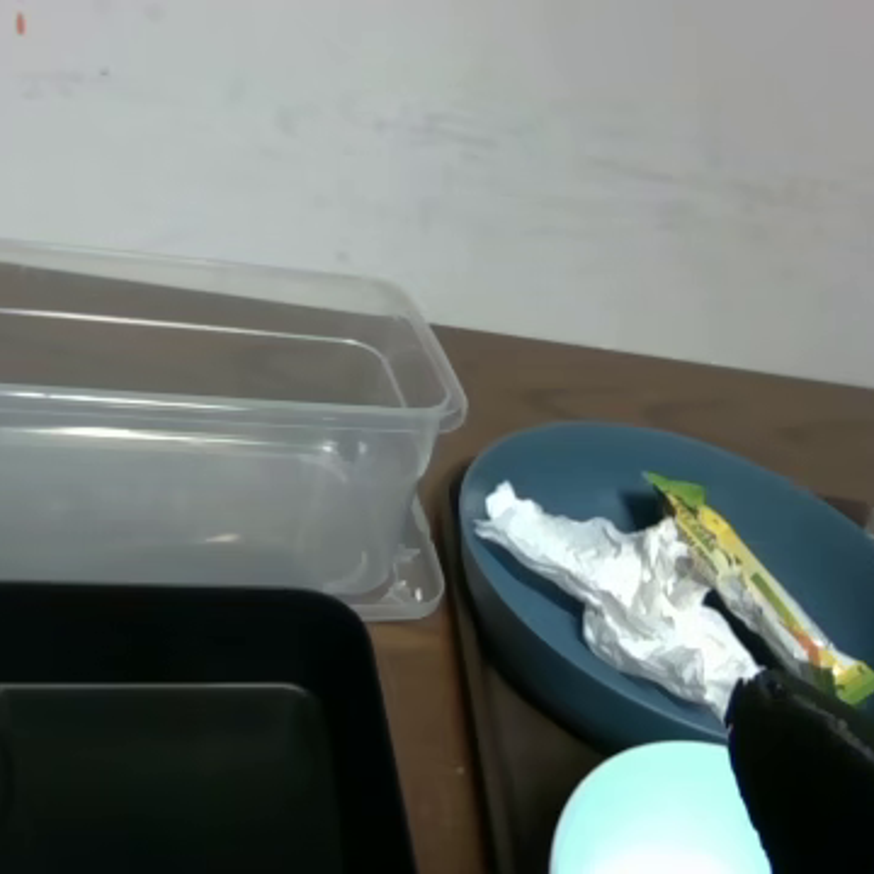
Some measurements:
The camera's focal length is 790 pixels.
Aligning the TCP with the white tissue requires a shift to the right.
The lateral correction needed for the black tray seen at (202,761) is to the left.
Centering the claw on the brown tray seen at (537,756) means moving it 2 in right and 6 in down.
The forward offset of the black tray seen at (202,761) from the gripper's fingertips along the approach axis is 5 in.
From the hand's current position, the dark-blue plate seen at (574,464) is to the right.
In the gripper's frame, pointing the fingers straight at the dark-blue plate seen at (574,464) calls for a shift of 4 in right and 5 in down.
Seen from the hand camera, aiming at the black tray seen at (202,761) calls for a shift down.
